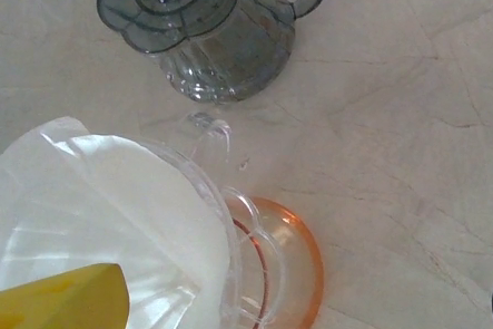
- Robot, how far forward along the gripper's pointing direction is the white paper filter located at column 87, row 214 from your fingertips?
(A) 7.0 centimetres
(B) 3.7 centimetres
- A
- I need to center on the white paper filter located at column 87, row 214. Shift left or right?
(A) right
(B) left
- B
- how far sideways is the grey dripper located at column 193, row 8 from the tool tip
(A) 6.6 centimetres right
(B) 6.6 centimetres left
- B
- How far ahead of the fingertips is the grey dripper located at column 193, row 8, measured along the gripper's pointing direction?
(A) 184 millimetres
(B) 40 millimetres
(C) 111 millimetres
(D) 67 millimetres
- A
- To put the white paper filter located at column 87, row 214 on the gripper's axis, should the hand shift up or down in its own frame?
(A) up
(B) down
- B
